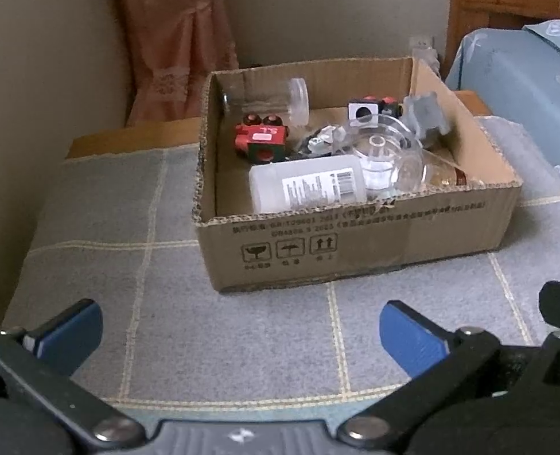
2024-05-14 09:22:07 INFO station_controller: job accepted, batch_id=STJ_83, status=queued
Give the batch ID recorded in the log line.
STJ_83
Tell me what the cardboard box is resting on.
The cardboard box is on a gray cloth with pale lines.
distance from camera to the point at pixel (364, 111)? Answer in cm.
42.7 cm
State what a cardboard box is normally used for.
Storing or shipping things
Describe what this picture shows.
A gripper with blue pads faces an open cardboard box of assorted plastic containers and small red and black items, set on a gray cloth with pale grid lines.
